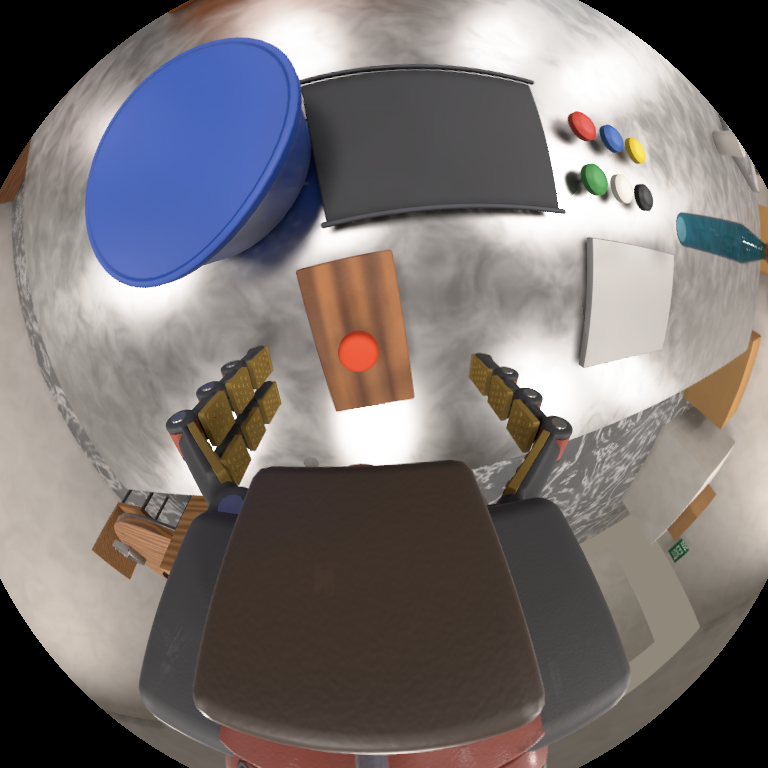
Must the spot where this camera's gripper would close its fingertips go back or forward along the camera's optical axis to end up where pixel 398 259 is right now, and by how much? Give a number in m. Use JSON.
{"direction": "forward", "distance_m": 0.040}

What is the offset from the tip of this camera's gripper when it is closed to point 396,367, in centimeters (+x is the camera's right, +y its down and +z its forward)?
(1.8, -0.4, 4.9)

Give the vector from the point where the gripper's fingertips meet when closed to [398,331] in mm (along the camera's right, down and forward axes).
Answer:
(19, -32, 34)

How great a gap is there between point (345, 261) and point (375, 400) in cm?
12.1

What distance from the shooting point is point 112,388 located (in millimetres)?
246

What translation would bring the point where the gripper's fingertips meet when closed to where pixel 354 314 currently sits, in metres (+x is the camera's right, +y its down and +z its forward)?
(-0.015, -0.044, 0.025)

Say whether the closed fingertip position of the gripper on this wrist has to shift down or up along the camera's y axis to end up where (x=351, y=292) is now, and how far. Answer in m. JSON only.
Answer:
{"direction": "up", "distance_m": 0.059}

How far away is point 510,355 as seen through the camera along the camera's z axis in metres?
0.259

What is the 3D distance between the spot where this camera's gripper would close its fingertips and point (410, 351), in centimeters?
9.3

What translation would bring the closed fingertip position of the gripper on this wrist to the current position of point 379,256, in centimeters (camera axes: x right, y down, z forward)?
(0.5, -8.3, 0.5)

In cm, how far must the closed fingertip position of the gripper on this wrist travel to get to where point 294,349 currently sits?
11.3

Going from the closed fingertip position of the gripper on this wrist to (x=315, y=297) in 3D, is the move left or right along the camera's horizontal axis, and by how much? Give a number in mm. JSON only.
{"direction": "left", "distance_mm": 44}

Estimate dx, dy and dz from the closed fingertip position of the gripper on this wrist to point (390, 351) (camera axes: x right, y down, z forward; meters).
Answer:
(0.013, -0.017, 0.042)

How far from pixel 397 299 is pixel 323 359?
77 millimetres

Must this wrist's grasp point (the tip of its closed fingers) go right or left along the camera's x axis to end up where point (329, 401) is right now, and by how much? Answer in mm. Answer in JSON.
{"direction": "left", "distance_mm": 51}

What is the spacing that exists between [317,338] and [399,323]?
66 millimetres

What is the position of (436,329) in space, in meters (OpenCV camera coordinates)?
(0.050, -0.052, 0.242)

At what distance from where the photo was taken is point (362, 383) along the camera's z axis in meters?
0.223

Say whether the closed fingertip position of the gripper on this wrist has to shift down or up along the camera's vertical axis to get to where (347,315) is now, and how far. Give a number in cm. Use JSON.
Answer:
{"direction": "up", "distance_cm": 4.3}

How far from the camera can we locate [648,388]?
302mm
